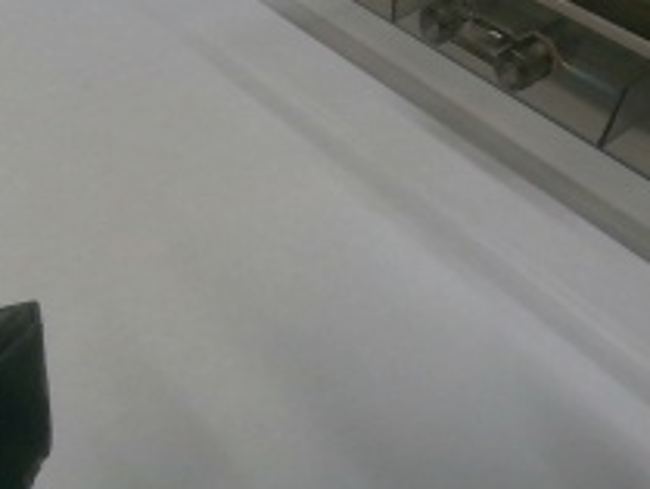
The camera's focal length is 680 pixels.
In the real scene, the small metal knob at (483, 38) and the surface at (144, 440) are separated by 5 in, point to point.
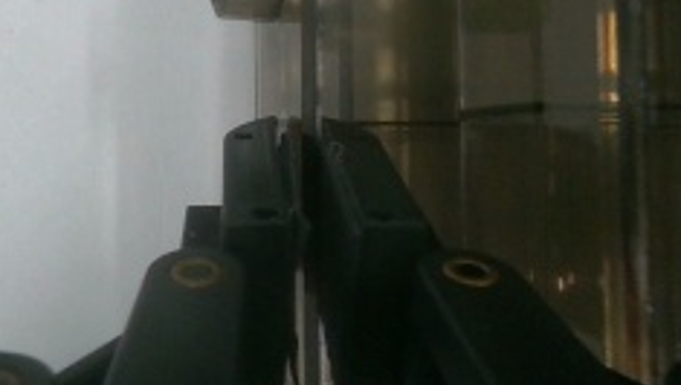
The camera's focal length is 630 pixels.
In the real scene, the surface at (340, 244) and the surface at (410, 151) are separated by 4 in, point to point.
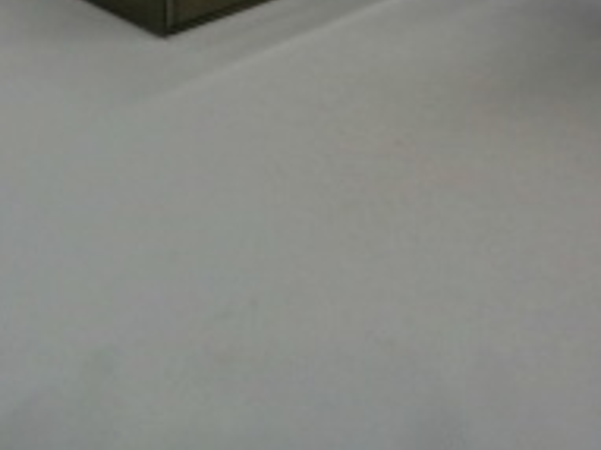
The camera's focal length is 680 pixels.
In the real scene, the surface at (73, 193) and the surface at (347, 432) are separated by 5 in, point to point.
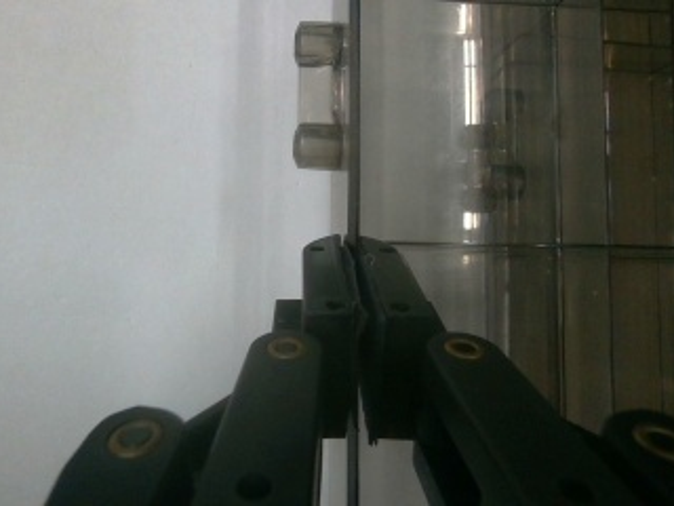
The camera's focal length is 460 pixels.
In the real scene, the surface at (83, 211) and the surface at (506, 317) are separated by 6 in, point to point.
